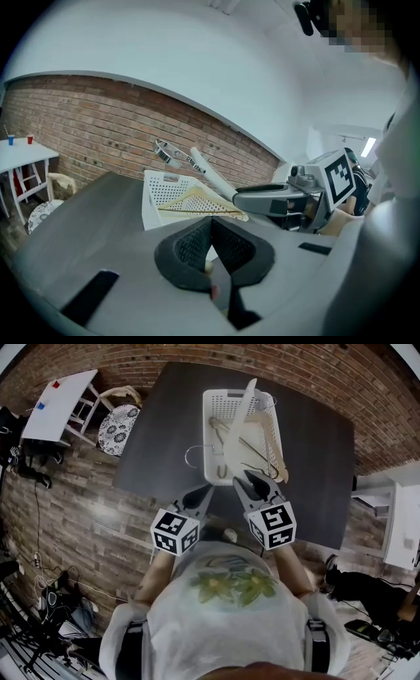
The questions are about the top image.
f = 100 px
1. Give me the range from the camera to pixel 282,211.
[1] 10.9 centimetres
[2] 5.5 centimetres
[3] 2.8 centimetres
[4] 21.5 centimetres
1
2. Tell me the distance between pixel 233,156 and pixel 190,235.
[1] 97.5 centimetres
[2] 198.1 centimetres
1
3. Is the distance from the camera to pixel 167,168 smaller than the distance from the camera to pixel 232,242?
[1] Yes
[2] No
2
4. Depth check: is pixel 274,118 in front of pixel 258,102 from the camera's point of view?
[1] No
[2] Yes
1
